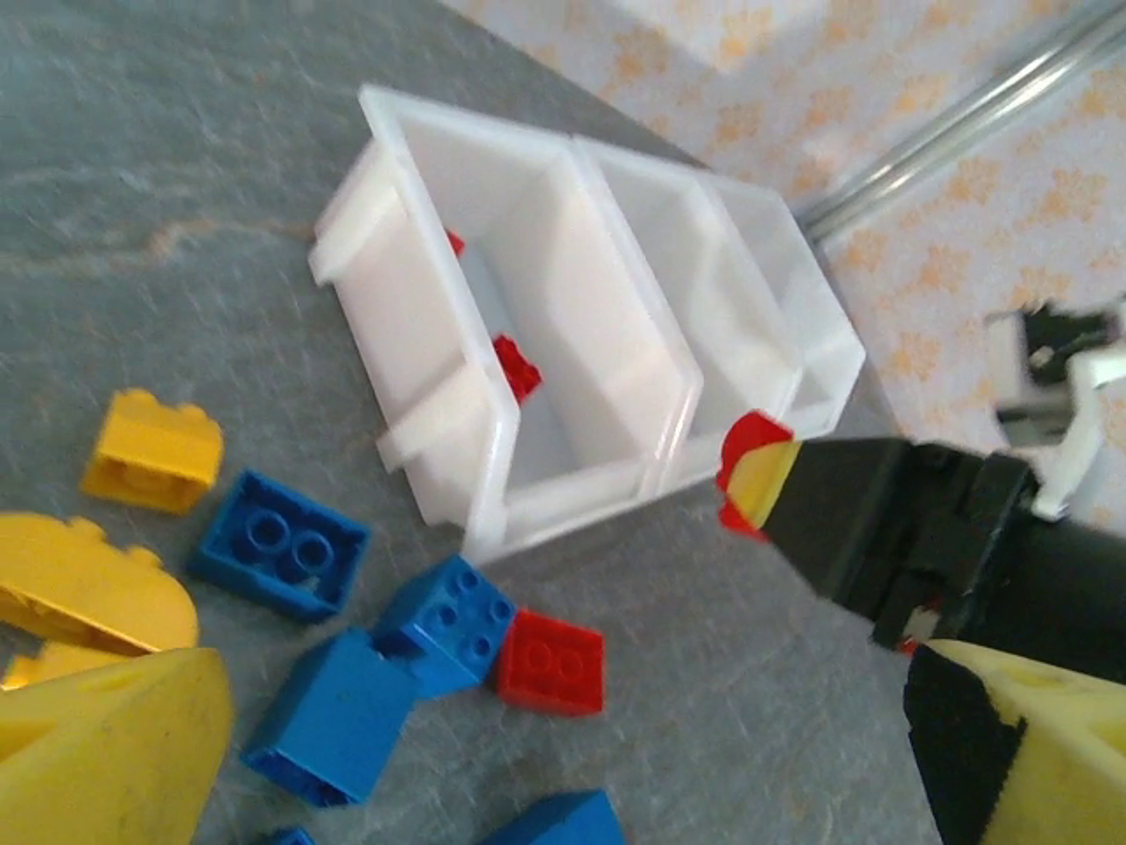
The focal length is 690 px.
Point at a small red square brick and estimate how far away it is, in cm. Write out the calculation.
Pixel: (553, 661)
Opposite edges: (543, 710), (568, 624)
Apparent size = sqrt((568 - 543)^2 + (710 - 624)^2) = 90 px
Real size ≈ 3.4 cm
Depth = focal length * real size / apparent size = 690 * 3.4 / 90 = 26.1 cm
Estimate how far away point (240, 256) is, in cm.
28.6
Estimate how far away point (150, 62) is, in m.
0.30
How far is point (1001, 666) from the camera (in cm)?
8.0
